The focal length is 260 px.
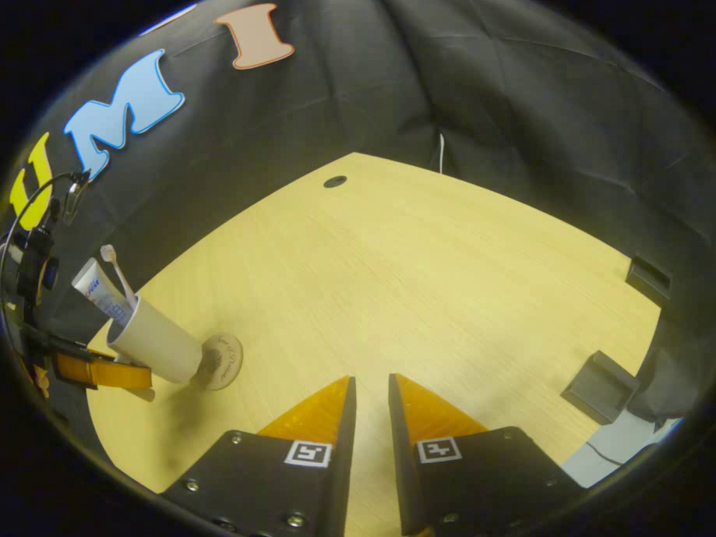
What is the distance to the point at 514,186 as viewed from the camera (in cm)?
48.4

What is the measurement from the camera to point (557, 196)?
0.391 meters

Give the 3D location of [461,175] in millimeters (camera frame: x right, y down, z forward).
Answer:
(293, -303, 628)

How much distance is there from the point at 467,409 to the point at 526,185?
0.541 m

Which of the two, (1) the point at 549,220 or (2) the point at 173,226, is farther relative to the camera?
(2) the point at 173,226

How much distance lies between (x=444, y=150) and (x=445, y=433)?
76.3 cm

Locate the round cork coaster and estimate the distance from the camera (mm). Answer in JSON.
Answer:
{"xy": [225, 361], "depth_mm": 271}

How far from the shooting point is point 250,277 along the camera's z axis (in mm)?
385

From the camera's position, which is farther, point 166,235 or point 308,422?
point 166,235

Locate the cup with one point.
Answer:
(153, 347)

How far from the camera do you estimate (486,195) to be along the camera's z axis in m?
0.354

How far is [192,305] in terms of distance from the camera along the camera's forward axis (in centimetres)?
38.2

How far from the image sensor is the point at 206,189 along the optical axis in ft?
1.666

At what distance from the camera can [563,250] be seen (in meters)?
0.239

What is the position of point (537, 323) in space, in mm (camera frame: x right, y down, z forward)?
(178, 62, 196)

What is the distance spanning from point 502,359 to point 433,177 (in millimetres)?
389

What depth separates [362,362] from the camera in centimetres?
23.4

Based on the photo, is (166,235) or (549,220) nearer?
(549,220)

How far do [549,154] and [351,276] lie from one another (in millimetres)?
480
